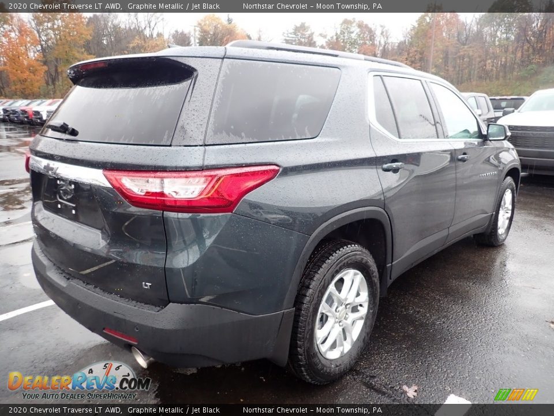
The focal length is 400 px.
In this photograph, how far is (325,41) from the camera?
1973 inches

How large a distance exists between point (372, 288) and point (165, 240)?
1.44 meters

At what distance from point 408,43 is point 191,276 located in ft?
151

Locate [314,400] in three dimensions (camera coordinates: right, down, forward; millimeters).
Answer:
(215, 1092, 2262)

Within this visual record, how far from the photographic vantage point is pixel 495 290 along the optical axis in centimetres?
359

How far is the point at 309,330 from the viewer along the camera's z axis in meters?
2.12

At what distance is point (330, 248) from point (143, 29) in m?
51.7

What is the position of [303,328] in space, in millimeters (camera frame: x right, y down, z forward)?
(138, 631, 2084)

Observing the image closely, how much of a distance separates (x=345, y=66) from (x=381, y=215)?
96cm

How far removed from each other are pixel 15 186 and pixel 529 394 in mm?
8866

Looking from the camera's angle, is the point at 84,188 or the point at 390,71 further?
the point at 390,71

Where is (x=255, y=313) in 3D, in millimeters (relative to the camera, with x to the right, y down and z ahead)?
(-103, 499, 1883)

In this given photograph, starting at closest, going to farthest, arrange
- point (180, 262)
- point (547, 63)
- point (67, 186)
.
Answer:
point (180, 262) < point (67, 186) < point (547, 63)

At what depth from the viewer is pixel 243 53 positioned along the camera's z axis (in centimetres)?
198

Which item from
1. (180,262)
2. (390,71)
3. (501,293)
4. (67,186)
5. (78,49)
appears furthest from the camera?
(78,49)

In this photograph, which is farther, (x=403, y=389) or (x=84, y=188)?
(x=403, y=389)

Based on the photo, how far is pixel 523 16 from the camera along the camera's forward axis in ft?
117

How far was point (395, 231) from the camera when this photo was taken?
270cm

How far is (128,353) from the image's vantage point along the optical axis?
267cm

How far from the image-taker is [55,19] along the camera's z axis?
126 feet

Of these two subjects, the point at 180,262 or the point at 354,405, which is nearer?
the point at 180,262

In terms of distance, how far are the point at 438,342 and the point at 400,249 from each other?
0.70m

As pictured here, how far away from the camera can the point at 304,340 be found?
6.91 ft
